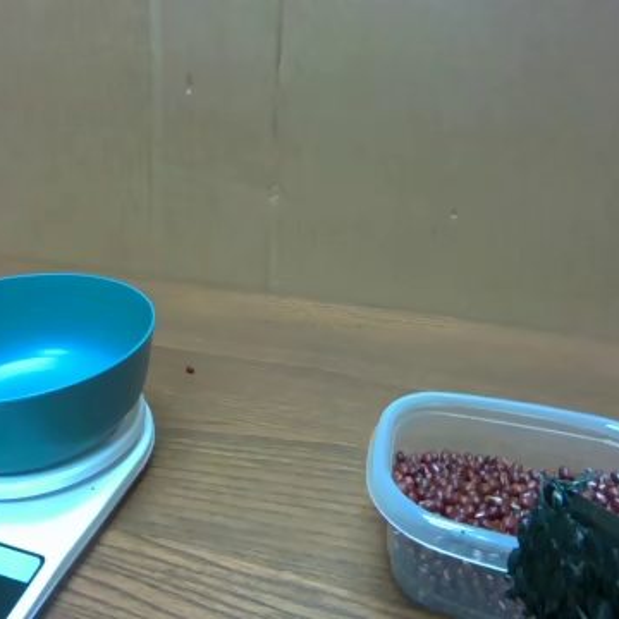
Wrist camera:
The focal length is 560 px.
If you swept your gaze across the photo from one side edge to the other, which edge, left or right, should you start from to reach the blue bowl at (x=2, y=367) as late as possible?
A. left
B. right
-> B. right
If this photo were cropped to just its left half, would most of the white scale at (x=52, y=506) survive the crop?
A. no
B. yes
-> B. yes
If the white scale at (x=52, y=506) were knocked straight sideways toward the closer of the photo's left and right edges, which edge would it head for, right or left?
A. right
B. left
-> B. left
